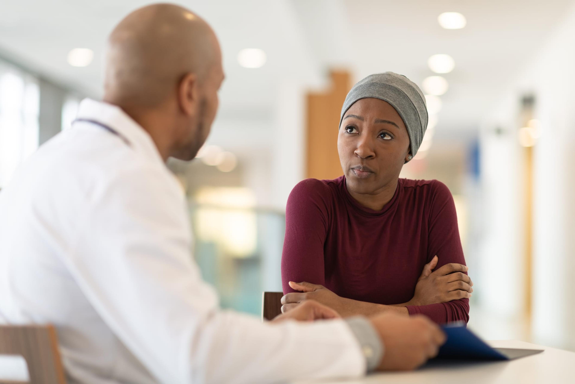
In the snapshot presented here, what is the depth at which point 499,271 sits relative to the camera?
905cm

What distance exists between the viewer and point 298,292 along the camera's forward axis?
1.50 m

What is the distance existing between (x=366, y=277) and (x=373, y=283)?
0.03 meters

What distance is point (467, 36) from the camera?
234 inches

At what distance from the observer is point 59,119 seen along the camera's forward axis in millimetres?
9234

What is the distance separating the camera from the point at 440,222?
1676 mm

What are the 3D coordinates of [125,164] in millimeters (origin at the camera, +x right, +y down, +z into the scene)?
(-247, -41, 860)

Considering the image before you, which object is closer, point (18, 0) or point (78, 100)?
point (18, 0)

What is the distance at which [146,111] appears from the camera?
102cm

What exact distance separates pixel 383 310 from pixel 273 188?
26.6 ft

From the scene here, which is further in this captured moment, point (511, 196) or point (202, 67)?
point (511, 196)

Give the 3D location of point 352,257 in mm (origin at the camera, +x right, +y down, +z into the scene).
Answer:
(186, 188, 1627)

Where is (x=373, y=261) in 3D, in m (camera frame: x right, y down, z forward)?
(0.25, 0.20, 1.63)

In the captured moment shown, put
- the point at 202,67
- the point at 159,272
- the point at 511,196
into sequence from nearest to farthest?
the point at 159,272 → the point at 202,67 → the point at 511,196

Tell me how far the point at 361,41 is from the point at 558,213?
273 cm

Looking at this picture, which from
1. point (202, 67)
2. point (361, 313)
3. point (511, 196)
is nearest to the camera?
point (202, 67)

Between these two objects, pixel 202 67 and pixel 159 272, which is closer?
pixel 159 272

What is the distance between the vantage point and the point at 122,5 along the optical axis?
5.67m

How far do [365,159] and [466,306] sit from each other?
19.4 inches

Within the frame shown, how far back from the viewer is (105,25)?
6359mm

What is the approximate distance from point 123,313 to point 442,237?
1.08 metres

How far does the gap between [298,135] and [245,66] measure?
1.32 metres

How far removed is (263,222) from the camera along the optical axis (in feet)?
19.8
